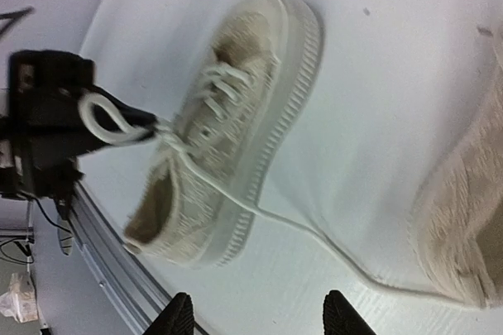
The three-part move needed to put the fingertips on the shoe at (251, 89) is 0.7cm to the left, 4.5cm up and 13.3cm forward.
